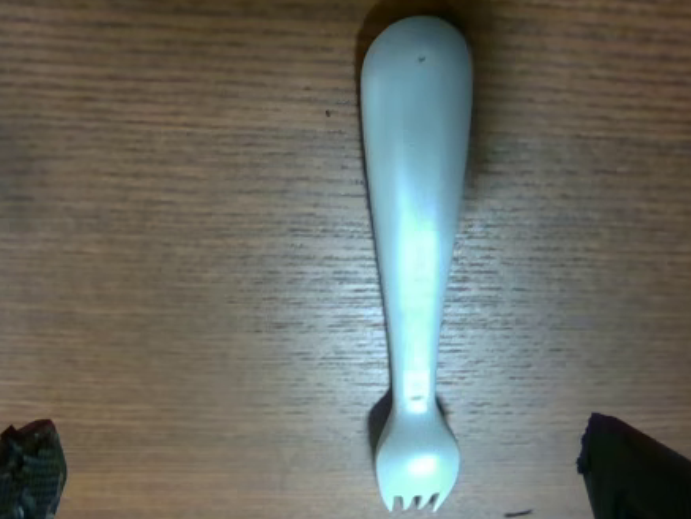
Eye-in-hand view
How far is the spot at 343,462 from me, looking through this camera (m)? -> 0.168 meters.
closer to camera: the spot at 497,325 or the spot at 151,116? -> It looks like the spot at 151,116 is nearer.
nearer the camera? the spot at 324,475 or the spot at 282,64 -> The spot at 282,64 sits closer.
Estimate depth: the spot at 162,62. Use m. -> Looks like 0.101 meters.
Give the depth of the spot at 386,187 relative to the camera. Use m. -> 0.110 meters or so.
